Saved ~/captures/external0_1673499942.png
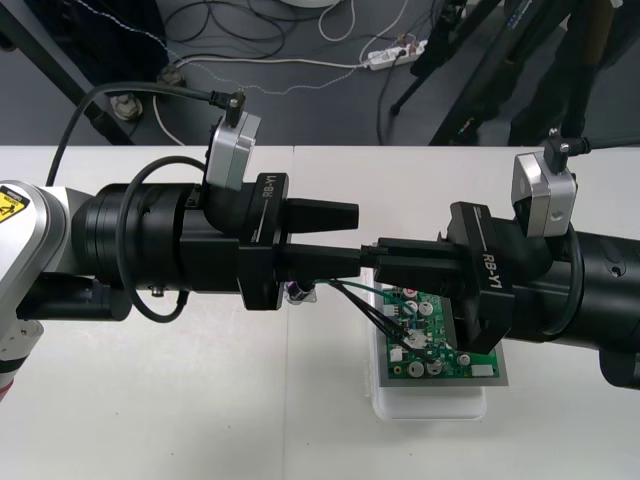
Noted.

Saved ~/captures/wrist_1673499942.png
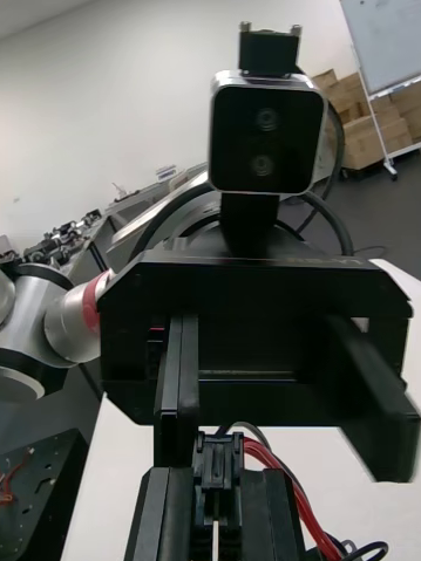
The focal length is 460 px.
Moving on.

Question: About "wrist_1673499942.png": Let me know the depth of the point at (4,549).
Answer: 1.61 metres

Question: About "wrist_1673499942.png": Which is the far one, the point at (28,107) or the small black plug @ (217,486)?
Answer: the point at (28,107)

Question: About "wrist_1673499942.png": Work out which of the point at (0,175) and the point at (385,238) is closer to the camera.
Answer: the point at (385,238)

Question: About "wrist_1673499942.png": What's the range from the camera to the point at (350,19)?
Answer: 3.81 metres

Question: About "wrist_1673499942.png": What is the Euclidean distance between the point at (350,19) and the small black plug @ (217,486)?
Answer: 4.53 metres

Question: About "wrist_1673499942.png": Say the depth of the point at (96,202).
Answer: 4.94 metres

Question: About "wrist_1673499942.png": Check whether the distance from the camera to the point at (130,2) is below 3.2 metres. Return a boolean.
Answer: false

